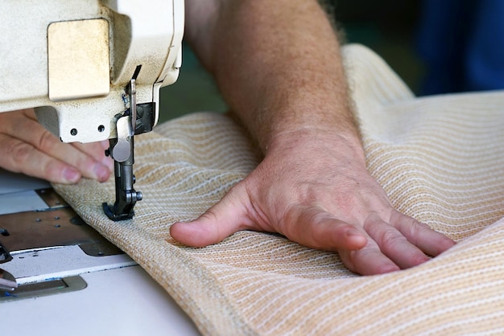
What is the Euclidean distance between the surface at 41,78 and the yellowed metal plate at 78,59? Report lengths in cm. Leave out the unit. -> 3.0
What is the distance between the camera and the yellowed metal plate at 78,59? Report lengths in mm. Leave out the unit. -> 901
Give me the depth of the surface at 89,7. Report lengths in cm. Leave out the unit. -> 89.6
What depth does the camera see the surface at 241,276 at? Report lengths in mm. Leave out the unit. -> 870
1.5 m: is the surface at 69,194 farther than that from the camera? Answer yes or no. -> no
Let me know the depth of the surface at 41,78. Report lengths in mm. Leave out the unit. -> 891
